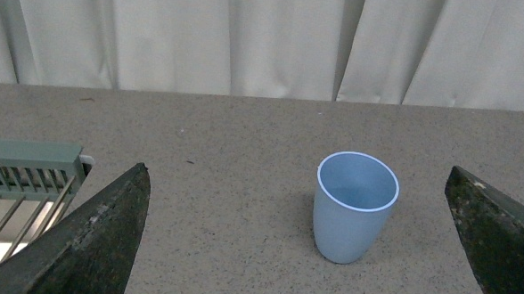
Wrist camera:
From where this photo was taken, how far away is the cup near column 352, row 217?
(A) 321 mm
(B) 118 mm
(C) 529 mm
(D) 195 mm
(A) 321 mm
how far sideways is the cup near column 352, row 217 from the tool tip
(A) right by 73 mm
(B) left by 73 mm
(A) right by 73 mm
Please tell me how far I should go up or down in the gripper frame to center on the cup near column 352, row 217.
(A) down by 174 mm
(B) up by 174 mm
(A) down by 174 mm
